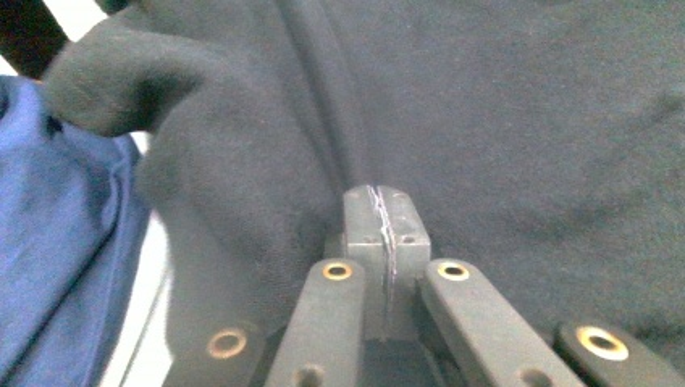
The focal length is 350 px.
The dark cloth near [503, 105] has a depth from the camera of 165 mm.
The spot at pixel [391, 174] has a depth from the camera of 153 mm.
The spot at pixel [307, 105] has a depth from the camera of 160 mm.
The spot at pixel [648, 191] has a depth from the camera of 135 mm.
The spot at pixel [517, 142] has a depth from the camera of 157 mm.
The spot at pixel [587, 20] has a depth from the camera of 175 mm.
